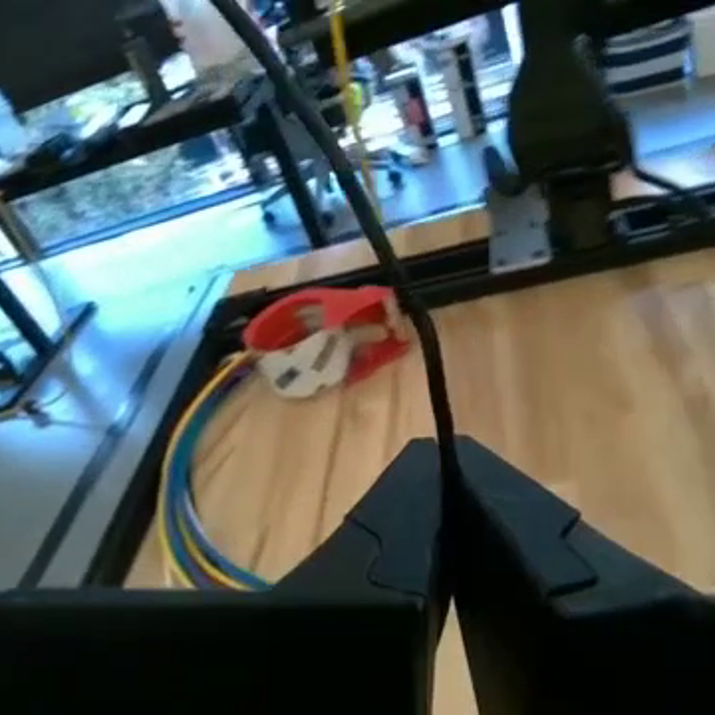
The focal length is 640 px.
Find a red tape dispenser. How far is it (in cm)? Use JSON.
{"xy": [324, 336], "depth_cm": 52.6}
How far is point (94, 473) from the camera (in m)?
2.06
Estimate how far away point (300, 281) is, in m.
0.71
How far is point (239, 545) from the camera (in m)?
0.44
